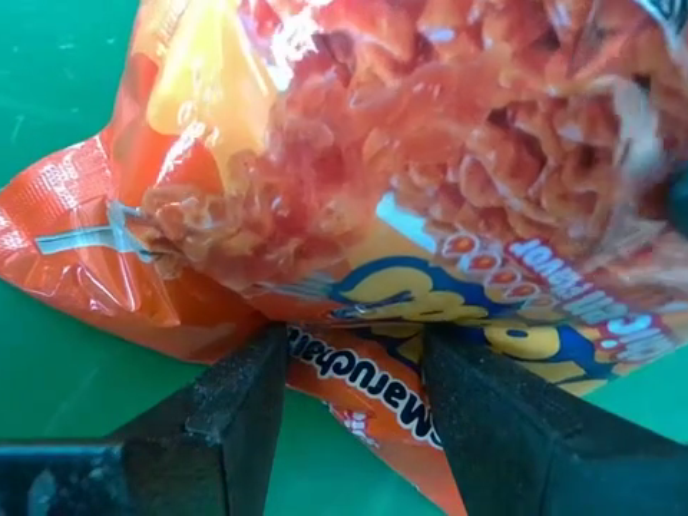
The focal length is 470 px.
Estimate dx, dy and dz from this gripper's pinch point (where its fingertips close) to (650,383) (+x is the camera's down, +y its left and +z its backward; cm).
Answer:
(1.8, -9.0, -3.7)

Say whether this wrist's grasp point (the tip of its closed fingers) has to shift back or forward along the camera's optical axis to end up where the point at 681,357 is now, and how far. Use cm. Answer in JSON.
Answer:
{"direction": "forward", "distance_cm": 4.2}

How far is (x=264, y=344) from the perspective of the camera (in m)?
0.09

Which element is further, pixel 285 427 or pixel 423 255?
pixel 285 427

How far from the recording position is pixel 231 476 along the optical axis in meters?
0.06

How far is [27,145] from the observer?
3.38 inches

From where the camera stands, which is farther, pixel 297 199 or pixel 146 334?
pixel 146 334

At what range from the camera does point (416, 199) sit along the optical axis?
64 mm

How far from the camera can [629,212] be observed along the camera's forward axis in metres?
0.07

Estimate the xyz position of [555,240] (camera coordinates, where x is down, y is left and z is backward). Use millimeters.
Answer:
(-3, -30, -68)

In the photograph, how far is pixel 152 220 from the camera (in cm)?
6.8

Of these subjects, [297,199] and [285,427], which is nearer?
[297,199]

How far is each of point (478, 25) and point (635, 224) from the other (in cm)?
3.6

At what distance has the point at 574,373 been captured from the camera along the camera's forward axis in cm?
8.9

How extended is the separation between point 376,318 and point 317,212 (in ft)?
0.09

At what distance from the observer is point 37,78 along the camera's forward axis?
8.7 cm

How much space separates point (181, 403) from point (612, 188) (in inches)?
2.64

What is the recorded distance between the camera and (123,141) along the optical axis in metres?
0.07

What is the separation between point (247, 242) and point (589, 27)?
0.165 ft

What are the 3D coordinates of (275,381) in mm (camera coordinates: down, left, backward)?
(24, 13, -88)

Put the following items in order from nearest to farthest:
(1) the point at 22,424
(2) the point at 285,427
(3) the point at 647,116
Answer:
(3) the point at 647,116, (1) the point at 22,424, (2) the point at 285,427

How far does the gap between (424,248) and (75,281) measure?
0.203 ft

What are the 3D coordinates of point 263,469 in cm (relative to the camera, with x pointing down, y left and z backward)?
(3.7, 1.4, -8.0)

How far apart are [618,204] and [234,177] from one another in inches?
2.07

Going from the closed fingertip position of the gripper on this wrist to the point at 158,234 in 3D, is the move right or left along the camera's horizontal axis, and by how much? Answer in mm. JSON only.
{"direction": "left", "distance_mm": 31}

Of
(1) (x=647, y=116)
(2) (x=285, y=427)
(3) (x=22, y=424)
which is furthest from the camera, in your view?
(2) (x=285, y=427)

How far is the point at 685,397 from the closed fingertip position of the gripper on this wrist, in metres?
0.12
